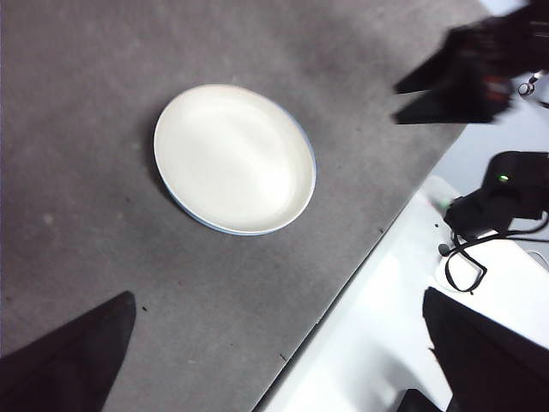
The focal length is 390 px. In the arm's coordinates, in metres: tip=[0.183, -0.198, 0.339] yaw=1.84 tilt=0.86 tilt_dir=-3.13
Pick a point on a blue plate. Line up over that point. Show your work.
Blue plate: at (192, 214)
Spot straight below the gripper: (194, 372)
Gap right in the picture: about -0.021 m
Gap up in the picture: about 0.162 m
Picture right, in the arm's axes = (cos(yaw), sin(yaw)) = (cos(1.84), sin(1.84)) = (-0.266, 0.964)
Picture up, in the arm's axes = (-sin(yaw), cos(yaw)) = (-0.964, -0.266)
Move = gap right * picture right + gap up * picture up = -0.021 * (-0.266, 0.964) + 0.162 * (-0.964, -0.266) = (-0.151, -0.063) m
Goal = tip + move = (0.183, -0.198) + (-0.151, -0.063) = (0.032, -0.261) m
Distance to move = sqrt((-0.151)^2 + (-0.063)^2) = 0.164 m
Lined up already (within 0.02 m)? 0.164 >= 0.02, so no
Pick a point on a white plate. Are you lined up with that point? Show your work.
White plate: at (233, 159)
Spot straight below the gripper: (194, 372)
Gap right in the picture: about 0.024 m
Gap up in the picture: about 0.251 m
Picture right, in the arm's axes = (cos(yaw), sin(yaw)) = (cos(1.84), sin(1.84)) = (-0.266, 0.964)
Picture up, in the arm's axes = (-sin(yaw), cos(yaw)) = (-0.964, -0.266)
Move = gap right * picture right + gap up * picture up = 0.024 * (-0.266, 0.964) + 0.251 * (-0.964, -0.266) = (-0.248, -0.044) m
Goal = tip + move = (0.183, -0.198) + (-0.248, -0.044) = (-0.065, -0.242) m
Distance to move = sqrt((-0.248)^2 + (-0.044)^2) = 0.252 m
Lined up (within 0.02 m)? 0.252 >= 0.02, so no
